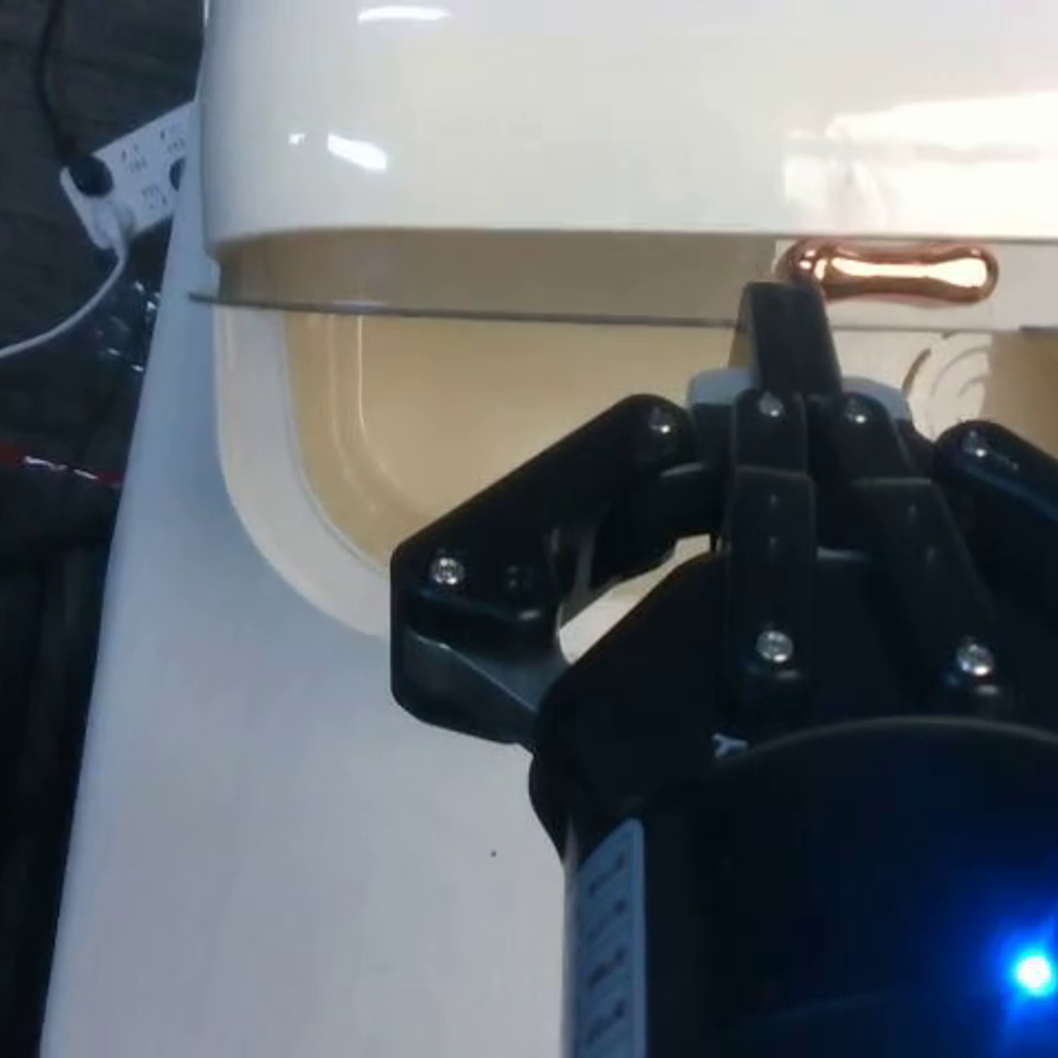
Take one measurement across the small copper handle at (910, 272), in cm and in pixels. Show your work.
True size ≈ 4.5 cm
Opposite edges: (779, 270), (997, 274)
Size in the image = sqrt((997 - 779)^2 + (274 - 270)^2) = 218 px
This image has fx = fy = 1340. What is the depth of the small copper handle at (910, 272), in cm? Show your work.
Distance = focal length * true size / size in the image = 1340 * 4.5 / 218 = 27.7 cm
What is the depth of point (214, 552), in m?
0.57
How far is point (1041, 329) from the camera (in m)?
0.29
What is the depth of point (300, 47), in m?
0.29
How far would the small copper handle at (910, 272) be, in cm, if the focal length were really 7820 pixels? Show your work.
Distance = focal length * true size / size in the image = 7820 * 4.5 / 218 = 161.4 cm
